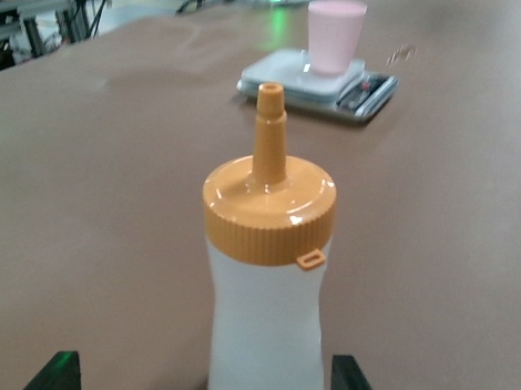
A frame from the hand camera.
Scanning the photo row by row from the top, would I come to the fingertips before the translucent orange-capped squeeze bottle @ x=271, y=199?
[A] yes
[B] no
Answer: [B] no
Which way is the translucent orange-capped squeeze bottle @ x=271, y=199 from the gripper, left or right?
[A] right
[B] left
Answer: [A] right
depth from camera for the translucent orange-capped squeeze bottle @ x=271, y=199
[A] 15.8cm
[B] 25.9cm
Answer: [A] 15.8cm
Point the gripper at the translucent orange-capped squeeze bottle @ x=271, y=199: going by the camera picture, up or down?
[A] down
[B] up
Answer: [B] up
